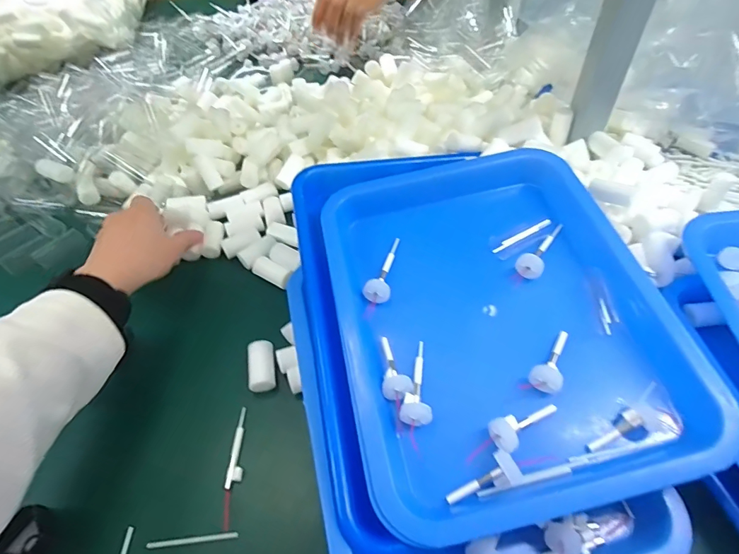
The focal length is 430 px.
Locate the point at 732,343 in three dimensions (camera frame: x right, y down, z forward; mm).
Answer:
(268, 49, 309)

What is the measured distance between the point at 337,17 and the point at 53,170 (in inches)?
17.23

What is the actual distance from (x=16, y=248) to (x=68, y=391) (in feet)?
0.906

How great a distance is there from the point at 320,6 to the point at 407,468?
64.7 centimetres

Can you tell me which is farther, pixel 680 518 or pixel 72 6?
pixel 72 6

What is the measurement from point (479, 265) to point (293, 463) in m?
0.216

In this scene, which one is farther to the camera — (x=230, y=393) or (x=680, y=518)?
(x=230, y=393)

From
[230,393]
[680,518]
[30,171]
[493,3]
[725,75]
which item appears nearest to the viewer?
[680,518]

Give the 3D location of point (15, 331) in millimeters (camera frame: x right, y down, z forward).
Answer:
(-214, 33, 269)

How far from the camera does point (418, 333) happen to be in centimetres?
32.8

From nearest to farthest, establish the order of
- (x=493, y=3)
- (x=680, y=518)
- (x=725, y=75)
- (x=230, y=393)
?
(x=680, y=518) → (x=230, y=393) → (x=725, y=75) → (x=493, y=3)

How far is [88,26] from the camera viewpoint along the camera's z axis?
2.301ft

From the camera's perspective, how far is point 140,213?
408 millimetres

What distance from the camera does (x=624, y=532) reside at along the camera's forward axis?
0.915 feet

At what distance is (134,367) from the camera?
1.242ft

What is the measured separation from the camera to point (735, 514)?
0.263 m

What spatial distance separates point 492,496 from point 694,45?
1.559ft

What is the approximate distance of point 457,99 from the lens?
22.90 inches

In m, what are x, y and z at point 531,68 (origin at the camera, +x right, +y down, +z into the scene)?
(0.221, -0.284, 0.578)

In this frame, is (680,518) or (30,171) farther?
(30,171)

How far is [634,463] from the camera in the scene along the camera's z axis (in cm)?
25.6

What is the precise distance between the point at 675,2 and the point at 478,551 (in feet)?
1.633

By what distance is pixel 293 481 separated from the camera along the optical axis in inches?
12.82
